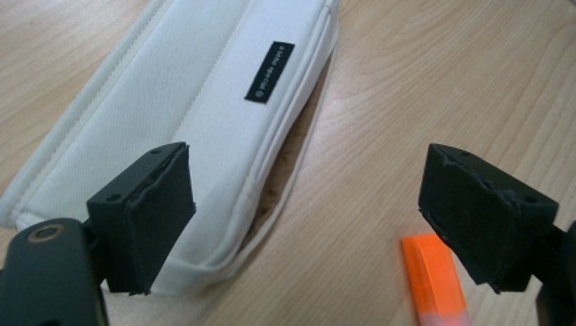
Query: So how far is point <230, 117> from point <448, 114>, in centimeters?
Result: 15.1 centimeters.
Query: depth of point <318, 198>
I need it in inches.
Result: 6.9 inches.
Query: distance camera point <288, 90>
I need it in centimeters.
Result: 17.9 centimeters.
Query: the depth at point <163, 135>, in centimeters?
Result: 17.5 centimeters.
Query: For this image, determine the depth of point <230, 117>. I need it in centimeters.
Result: 17.5 centimeters.
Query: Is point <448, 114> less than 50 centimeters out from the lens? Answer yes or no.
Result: Yes.
